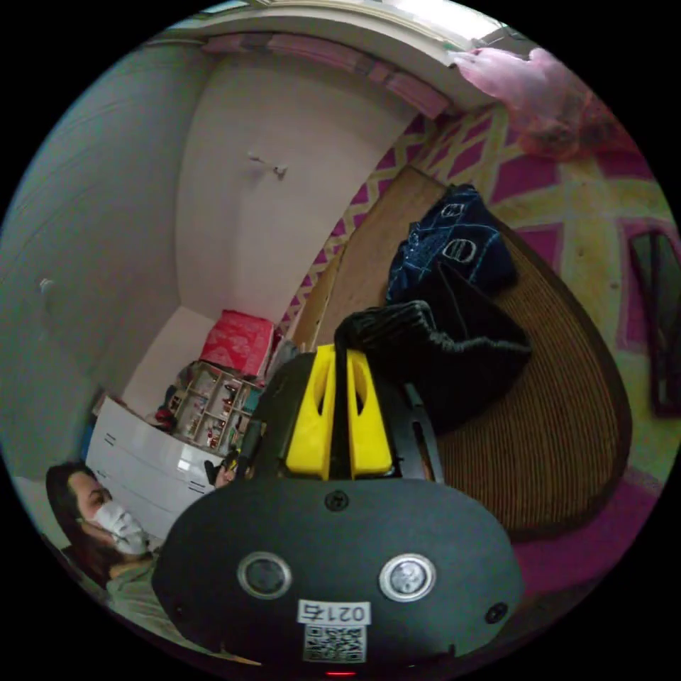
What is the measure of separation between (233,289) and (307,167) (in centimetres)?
247.5

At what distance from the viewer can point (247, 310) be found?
12.276 feet

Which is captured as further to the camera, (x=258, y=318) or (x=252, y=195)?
(x=258, y=318)

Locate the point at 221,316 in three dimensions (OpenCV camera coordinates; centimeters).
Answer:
(-247.0, -60.7, 373.1)

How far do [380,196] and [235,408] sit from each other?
13.544 ft

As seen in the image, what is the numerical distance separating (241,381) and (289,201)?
3229 mm

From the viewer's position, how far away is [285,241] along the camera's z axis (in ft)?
8.093

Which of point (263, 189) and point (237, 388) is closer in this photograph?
point (263, 189)

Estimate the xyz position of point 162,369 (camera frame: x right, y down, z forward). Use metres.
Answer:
(-3.450, 0.469, 2.961)

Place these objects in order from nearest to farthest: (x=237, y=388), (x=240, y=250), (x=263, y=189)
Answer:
(x=263, y=189) < (x=240, y=250) < (x=237, y=388)

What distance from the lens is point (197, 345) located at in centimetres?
350.5

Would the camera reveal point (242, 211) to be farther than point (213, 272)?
No

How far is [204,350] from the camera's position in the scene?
3393mm

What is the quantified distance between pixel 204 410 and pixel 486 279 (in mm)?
4269

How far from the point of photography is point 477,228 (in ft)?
1.106

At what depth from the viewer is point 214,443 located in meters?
3.032

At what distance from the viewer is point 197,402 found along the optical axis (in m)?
3.171

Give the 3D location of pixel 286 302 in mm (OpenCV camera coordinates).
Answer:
(-942, -770, 3440)

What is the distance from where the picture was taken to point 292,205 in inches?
80.34

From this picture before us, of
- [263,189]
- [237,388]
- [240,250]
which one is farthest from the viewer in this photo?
[237,388]

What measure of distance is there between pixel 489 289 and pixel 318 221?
242.2 centimetres

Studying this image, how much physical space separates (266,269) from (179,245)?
1696mm

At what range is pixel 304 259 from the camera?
105.72 inches
